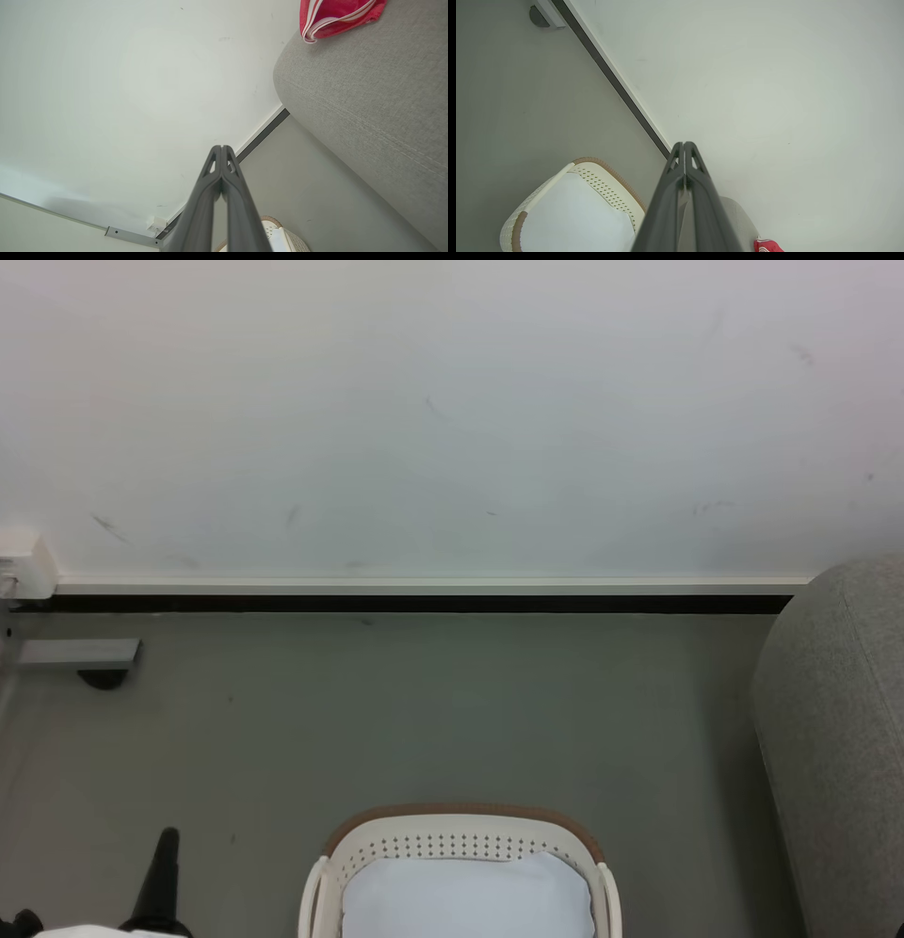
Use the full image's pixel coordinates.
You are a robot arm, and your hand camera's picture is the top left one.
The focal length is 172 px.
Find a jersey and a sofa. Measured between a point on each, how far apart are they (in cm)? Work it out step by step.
Jersey: at (336, 15), depth ≈ 22.7 cm
Sofa: at (378, 105), depth ≈ 18.3 cm
Gap in the image plane ≈ 13.3 cm
Depth gap = 22.7 − 18.3 = 4.4 cm
Distance = √(gap in the image plane² + depth gap²) = √(13.3² + 4.4²) = 14.0 cm
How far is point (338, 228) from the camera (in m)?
0.43
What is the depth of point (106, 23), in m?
0.53
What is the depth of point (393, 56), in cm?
17.7
